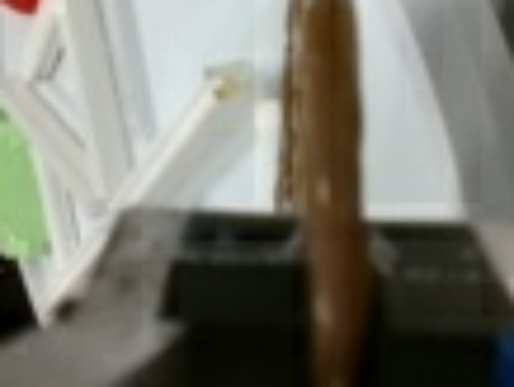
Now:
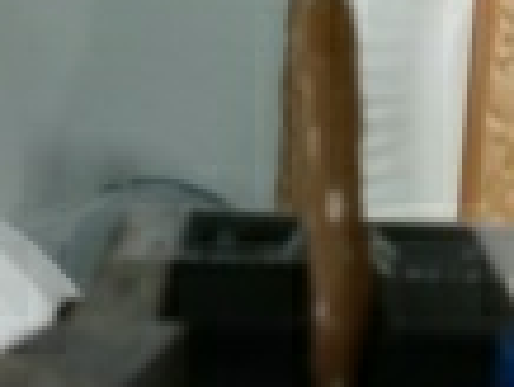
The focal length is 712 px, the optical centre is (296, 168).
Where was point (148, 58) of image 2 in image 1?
out of view
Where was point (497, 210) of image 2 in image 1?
out of view
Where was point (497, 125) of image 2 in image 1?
out of view
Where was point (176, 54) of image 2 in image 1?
out of view
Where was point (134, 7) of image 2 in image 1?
out of view
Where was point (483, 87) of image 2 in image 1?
out of view
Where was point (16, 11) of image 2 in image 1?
out of view
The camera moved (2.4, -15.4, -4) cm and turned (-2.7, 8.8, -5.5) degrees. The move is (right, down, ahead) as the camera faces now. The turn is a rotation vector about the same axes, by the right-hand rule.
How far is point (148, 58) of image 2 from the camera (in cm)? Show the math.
In image 1: out of view, so can't triangulate
Estimated depth ≈ 29.3 cm
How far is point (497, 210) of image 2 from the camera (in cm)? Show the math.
In image 1: out of view, so can't triangulate
Estimated depth ≈ 17.7 cm
